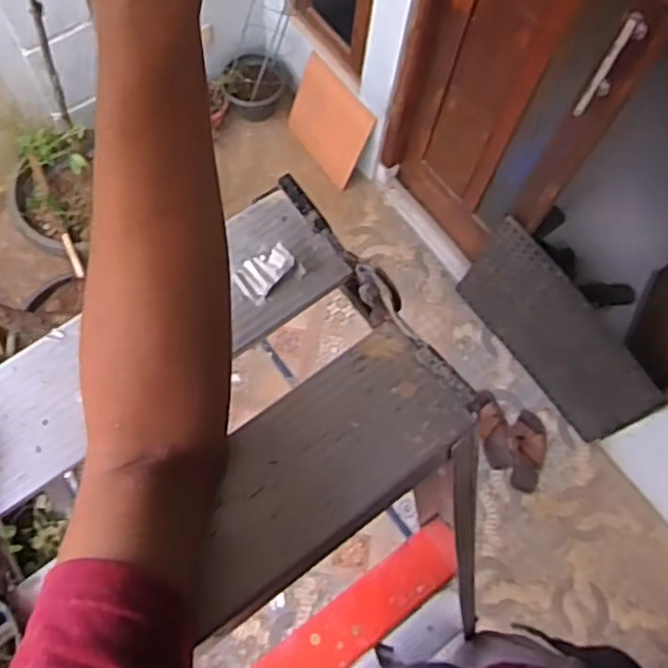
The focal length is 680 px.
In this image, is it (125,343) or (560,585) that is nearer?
(125,343)

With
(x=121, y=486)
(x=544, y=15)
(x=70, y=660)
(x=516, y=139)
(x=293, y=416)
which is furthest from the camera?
(x=516, y=139)

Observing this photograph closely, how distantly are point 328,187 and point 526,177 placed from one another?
856 mm

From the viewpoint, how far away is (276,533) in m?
0.397

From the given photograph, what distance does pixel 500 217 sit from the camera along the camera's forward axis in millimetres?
2348

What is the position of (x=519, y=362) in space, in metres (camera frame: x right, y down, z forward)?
(0.660, 0.097, 2.546)

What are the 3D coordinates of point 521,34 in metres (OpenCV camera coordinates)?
(0.498, -0.801, 1.824)

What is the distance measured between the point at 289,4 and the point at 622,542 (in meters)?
2.180

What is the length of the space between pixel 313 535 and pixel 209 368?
124 millimetres

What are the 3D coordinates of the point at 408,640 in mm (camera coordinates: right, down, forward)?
(90, 383, 903)

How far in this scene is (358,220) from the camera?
2.748 m

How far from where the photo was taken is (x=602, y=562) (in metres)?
2.311

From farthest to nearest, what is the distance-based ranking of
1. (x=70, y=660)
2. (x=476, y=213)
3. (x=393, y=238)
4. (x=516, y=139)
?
(x=393, y=238) → (x=476, y=213) → (x=516, y=139) → (x=70, y=660)

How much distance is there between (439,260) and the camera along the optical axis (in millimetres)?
2734

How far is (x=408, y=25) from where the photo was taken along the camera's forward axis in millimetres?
2005

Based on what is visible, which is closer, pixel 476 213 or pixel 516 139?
pixel 516 139

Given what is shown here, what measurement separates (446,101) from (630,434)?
3.995ft

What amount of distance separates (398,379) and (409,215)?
2.423 m

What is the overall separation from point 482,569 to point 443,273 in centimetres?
108.1

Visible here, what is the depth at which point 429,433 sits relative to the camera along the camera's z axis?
41.3cm

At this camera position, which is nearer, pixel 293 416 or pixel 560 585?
pixel 293 416

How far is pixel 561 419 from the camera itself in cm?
250.9

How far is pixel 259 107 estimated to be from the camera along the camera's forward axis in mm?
2788
